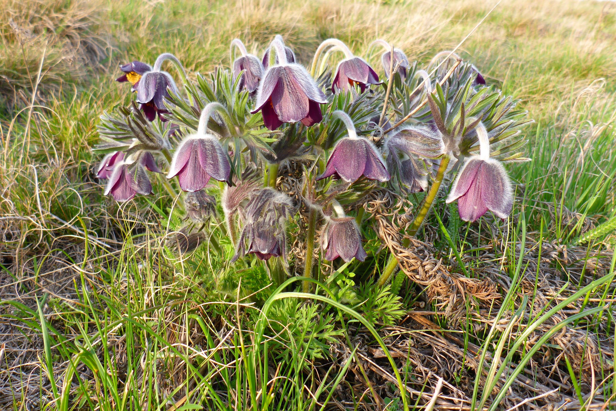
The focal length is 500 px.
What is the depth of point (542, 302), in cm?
30.8
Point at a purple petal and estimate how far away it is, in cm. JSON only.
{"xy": [496, 188], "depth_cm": 21.9}
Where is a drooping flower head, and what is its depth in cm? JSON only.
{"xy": [482, 184], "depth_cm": 22.1}
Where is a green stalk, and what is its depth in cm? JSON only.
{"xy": [417, 219], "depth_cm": 26.6}
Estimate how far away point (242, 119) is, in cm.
24.6
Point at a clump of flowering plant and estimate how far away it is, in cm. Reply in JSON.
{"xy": [310, 147], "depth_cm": 26.1}
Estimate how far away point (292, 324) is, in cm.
28.4
